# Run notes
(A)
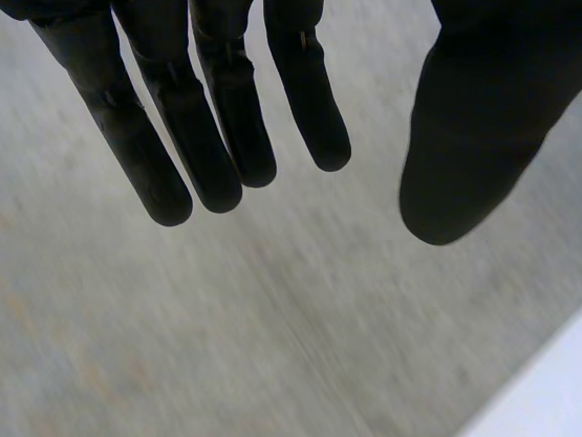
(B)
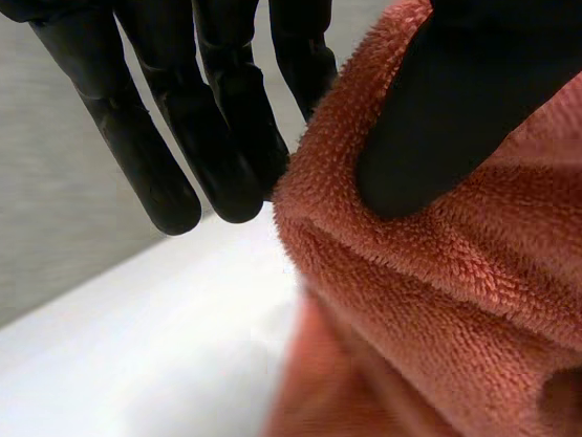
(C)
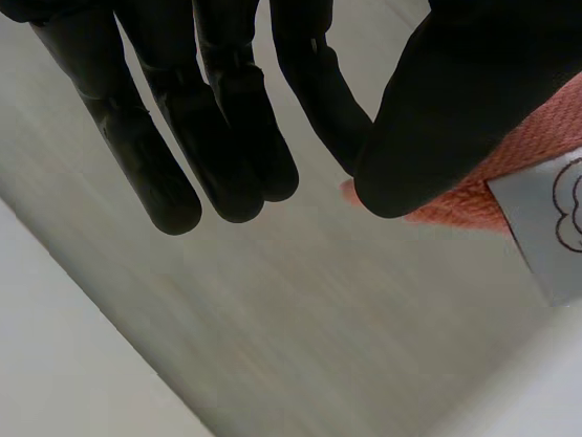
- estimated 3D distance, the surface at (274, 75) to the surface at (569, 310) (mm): 481
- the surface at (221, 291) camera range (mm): 545
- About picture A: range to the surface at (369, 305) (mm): 748
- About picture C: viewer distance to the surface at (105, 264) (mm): 557
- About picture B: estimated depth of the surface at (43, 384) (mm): 413
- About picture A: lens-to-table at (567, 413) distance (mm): 617
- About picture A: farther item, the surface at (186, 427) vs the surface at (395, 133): surface at (395, 133)
